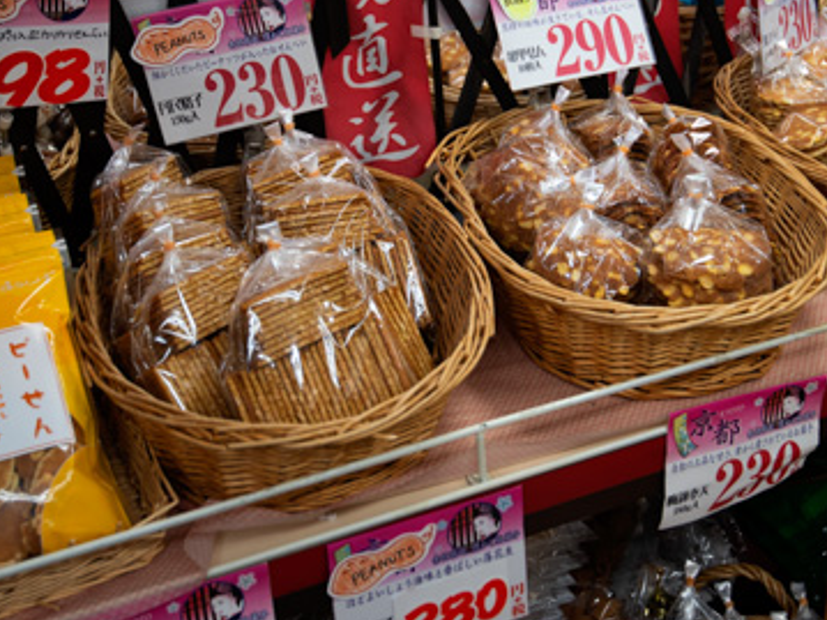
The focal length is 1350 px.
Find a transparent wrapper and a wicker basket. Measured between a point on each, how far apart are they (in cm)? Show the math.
Transparent wrapper: at (319, 337), depth ~ 111.2 cm
Wicker basket: at (309, 443), depth ~ 104.3 cm
Gap in the image plane ~ 7.3 cm
Depth gap = 111.2 - 104.3 = 6.9 cm
Straight-line distance = sqrt(gap in the image plane**2 + depth gap**2) = sqrt(7.3**2 + 6.9**2) = 10.0 cm
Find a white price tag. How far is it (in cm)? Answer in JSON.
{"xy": [12, 38], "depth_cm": 122.4}
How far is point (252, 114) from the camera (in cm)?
131.8
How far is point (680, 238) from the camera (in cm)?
125.0
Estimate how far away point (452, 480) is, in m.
1.139
